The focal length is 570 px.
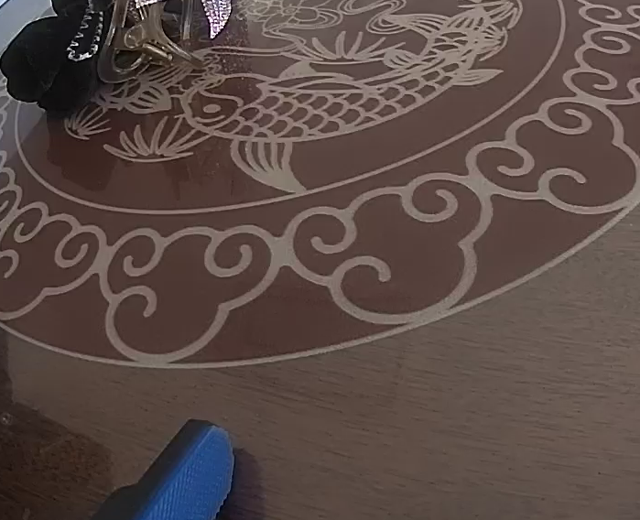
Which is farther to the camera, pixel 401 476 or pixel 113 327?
pixel 113 327

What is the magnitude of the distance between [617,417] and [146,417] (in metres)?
0.12

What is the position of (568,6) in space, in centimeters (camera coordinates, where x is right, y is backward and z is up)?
(10.8, -22.3, 11.9)

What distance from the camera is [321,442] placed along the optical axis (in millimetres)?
132

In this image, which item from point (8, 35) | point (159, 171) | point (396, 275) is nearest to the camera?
point (396, 275)

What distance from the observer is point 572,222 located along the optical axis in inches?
6.04

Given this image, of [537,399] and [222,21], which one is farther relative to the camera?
[222,21]

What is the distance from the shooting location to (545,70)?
7.76 inches

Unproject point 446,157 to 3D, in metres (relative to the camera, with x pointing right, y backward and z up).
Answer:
(0.040, -0.178, 0.033)

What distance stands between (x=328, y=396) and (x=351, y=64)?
0.14m

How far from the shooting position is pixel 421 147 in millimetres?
183

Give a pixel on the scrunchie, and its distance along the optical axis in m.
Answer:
(46, 68), 0.219 m

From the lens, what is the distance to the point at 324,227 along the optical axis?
17.1cm

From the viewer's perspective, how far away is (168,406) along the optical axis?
14.7cm

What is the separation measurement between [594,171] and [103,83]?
224mm

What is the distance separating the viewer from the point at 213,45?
251mm

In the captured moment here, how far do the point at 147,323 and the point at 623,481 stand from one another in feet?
0.45

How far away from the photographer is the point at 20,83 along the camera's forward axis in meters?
0.22
